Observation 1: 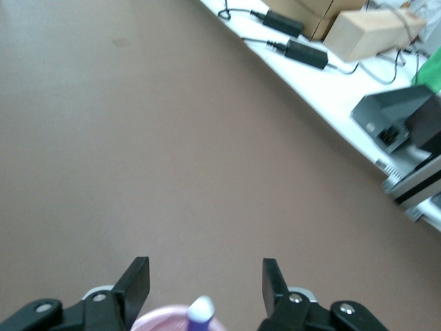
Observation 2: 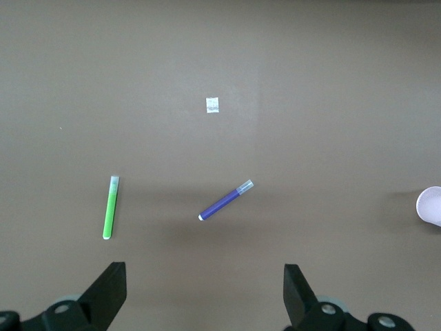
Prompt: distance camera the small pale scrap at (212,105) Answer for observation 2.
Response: 53.5 cm

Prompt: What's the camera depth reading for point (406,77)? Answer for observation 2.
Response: 54.5 cm

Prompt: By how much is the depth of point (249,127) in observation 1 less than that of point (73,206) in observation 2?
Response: 9.0 cm

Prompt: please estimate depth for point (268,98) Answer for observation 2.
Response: 53.8 cm

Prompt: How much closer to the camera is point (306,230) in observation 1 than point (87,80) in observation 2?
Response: 15.6 cm

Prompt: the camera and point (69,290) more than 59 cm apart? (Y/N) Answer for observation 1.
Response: N

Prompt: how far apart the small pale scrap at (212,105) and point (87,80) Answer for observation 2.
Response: 24.8 cm

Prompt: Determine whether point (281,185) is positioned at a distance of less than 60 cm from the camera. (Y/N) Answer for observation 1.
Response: Y

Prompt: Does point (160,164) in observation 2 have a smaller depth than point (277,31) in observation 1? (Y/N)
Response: Y

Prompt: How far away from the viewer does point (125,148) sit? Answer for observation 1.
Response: 36.7 cm

